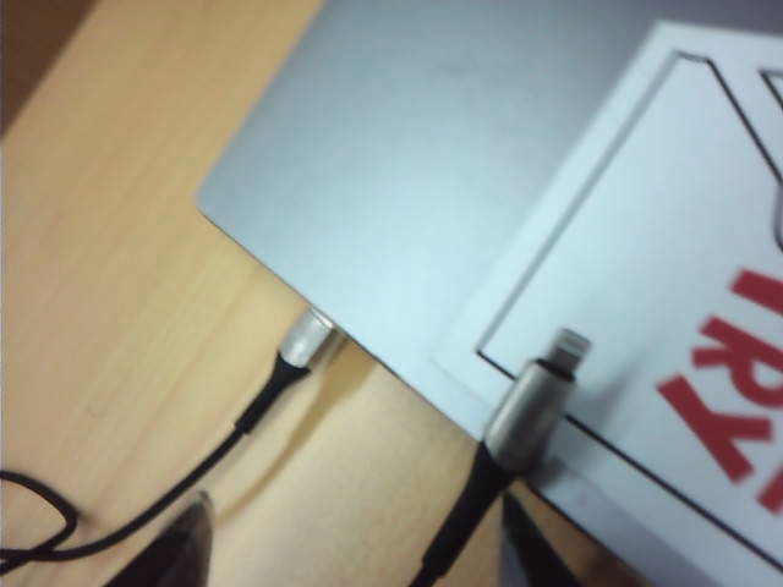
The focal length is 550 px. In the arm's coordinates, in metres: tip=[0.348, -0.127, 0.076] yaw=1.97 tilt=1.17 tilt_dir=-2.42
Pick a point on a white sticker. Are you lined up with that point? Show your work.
White sticker: at (661, 281)
Where the gripper would land if it went straight down: (437, 539)
Gap right in the picture ≈ 0.053 m
Gap up in the picture ≈ 0.039 m
Picture right, in the arm's axes = (cos(yaw), sin(yaw)) = (cos(1.97), sin(1.97)) = (-0.389, 0.921)
Picture up, in the arm's axes = (-sin(yaw), cos(yaw)) = (-0.921, -0.389)
Move = gap right × picture right + gap up × picture up = 0.053 × (-0.389, 0.921) + 0.039 × (-0.921, -0.389) = (-0.057, 0.034) m
New position = tip + move = (0.348, -0.127) + (-0.057, 0.034) = (0.291, -0.093) m
Distance to move = √((-0.057)² + 0.034²) = 0.066 m
Lined up (within 0.02 m)? 0.066 ≥ 0.02, so no
